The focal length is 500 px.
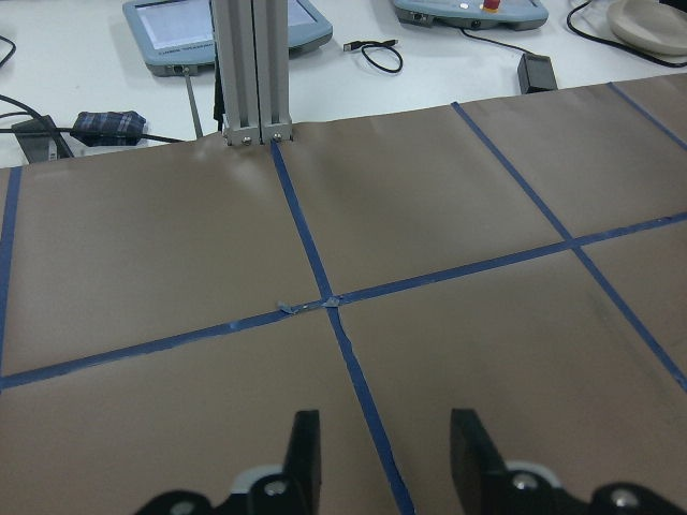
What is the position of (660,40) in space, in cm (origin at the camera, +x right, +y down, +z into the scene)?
(57.8, -40.4, 91.0)

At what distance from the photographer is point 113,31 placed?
785 mm

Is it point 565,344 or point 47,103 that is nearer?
point 565,344

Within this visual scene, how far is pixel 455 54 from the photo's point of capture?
84.4cm

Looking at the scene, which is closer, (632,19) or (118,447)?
(118,447)

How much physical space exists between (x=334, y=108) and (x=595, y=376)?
498mm

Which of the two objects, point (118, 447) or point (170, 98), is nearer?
point (118, 447)

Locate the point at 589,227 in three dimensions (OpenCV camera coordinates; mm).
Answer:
(240, -31, 491)

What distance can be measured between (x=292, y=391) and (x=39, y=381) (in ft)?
0.583

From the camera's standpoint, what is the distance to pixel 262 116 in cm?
50.6

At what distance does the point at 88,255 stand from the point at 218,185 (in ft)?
0.442

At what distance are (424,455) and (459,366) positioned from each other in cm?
7.6

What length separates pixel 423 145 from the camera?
55.6 centimetres

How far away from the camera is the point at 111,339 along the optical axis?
0.374 meters

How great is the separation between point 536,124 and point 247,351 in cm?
44.0

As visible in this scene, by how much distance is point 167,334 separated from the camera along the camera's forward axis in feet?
1.249

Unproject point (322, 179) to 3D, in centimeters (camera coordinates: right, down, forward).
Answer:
(-2.4, -8.1, 50.6)

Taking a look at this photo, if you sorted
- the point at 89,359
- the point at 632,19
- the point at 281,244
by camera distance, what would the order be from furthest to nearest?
the point at 632,19
the point at 281,244
the point at 89,359

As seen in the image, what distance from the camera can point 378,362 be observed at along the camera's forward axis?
37.9cm

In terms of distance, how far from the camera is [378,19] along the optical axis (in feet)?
2.964

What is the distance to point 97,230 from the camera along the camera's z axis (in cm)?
44.1

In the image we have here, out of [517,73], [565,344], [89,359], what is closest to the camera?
[89,359]

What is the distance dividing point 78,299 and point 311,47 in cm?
56.8
